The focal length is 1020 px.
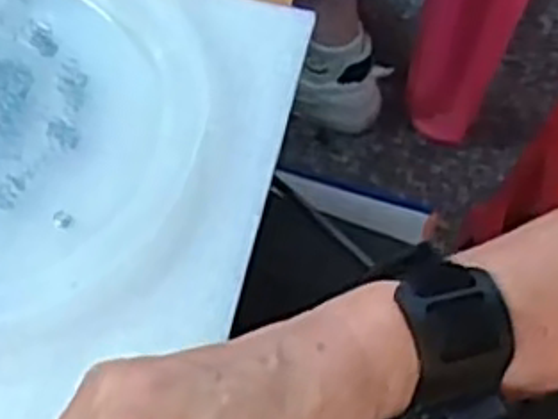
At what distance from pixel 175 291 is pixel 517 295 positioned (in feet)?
0.53

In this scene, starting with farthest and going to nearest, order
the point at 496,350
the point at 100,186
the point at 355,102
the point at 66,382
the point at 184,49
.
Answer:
the point at 355,102, the point at 184,49, the point at 100,186, the point at 66,382, the point at 496,350

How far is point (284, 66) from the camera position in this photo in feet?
1.73

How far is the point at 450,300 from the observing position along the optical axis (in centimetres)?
35.2

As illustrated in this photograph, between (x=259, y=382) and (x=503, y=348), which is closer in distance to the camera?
(x=259, y=382)

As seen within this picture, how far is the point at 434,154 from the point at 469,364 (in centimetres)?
77.4

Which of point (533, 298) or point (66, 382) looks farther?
point (66, 382)

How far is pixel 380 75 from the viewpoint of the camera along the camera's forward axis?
1.07 meters

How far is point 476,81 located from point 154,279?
69.0 centimetres

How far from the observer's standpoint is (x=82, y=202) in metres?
0.47

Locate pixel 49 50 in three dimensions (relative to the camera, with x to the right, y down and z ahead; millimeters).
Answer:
(-118, -82, 518)

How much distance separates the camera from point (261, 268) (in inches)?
18.93

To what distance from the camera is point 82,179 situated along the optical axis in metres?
0.48

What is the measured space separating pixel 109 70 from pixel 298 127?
60.3 centimetres

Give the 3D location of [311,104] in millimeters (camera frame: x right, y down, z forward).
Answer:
(33, -111, 1082)

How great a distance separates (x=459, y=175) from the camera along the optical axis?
3.594 ft

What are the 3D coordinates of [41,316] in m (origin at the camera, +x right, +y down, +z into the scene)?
(-0.104, 0.047, 0.440)

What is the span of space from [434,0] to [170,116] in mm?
586

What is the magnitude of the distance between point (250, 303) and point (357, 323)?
130mm

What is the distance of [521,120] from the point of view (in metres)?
1.12

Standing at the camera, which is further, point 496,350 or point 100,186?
point 100,186

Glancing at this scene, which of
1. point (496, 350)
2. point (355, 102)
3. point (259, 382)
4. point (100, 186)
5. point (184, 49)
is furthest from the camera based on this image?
point (355, 102)

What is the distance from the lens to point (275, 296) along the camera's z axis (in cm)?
47.3
